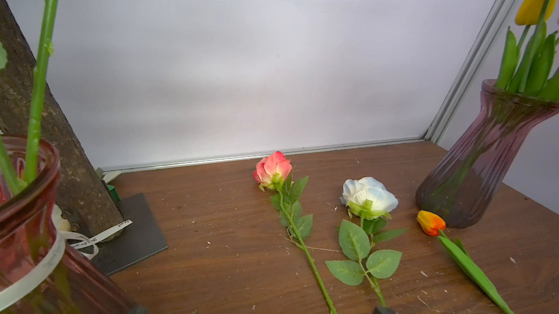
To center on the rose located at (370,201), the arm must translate right.
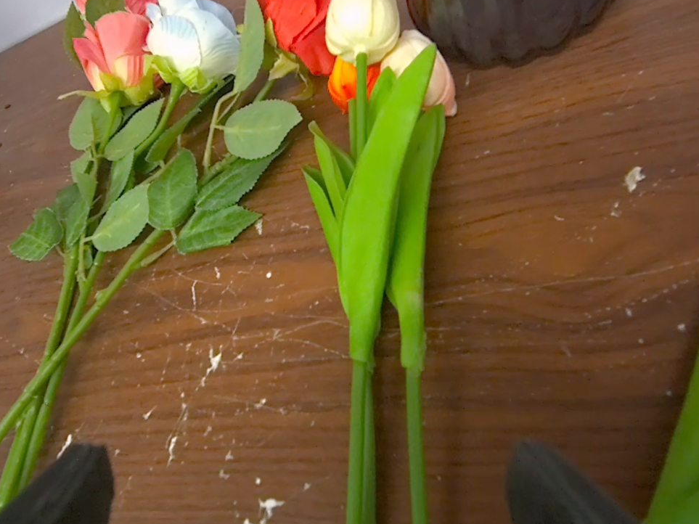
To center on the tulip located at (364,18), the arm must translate right.
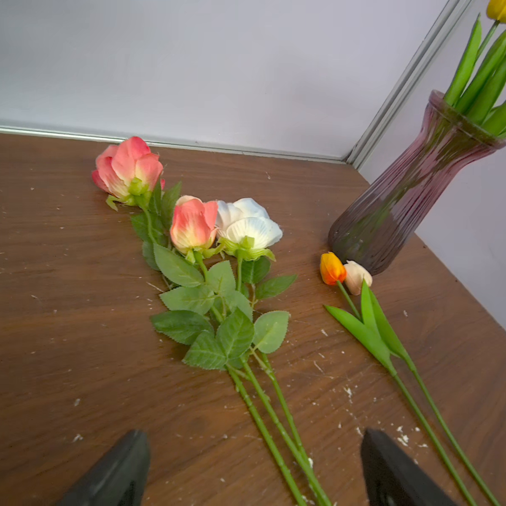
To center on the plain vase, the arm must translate right.
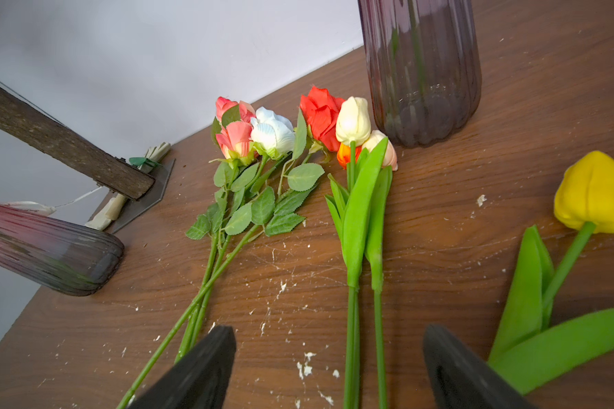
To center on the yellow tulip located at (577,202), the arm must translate right.
